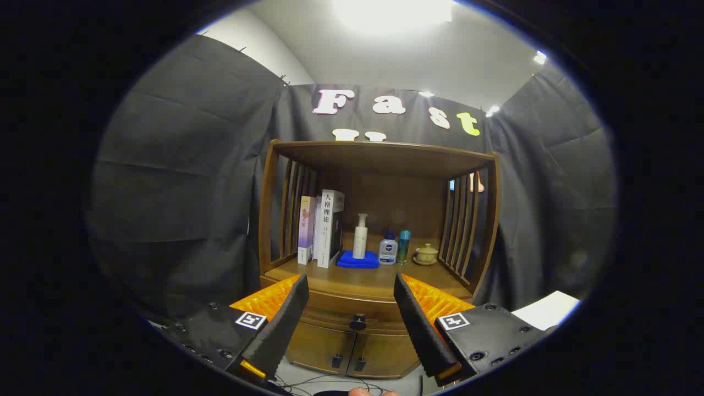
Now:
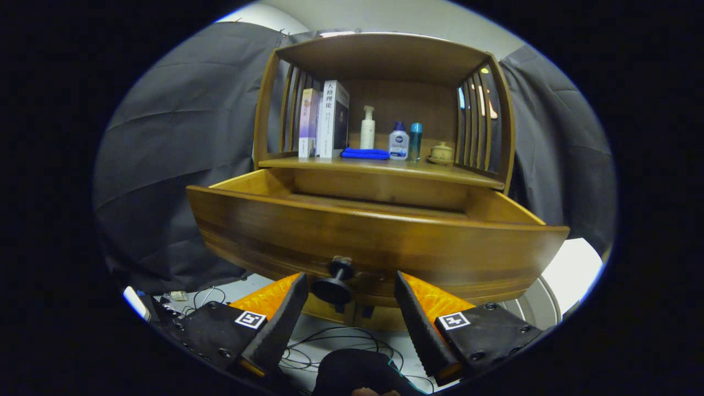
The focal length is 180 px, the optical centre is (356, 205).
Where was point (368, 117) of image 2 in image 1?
[361, 225]
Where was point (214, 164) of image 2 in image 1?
[210, 234]
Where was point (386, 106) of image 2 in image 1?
[378, 203]
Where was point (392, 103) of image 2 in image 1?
[384, 200]
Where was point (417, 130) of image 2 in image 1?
[405, 237]
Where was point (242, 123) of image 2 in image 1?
[240, 195]
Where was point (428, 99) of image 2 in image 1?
[415, 198]
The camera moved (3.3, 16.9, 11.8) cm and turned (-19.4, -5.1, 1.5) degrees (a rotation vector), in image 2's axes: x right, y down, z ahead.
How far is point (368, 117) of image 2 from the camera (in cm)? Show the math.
In image 1: (361, 225)
Lens distortion: too large to triangulate
Depth by eye ≈ 48.9 cm
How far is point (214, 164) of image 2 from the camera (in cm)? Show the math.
In image 1: (210, 234)
Lens distortion: too large to triangulate
Depth by eye ≈ 66.8 cm
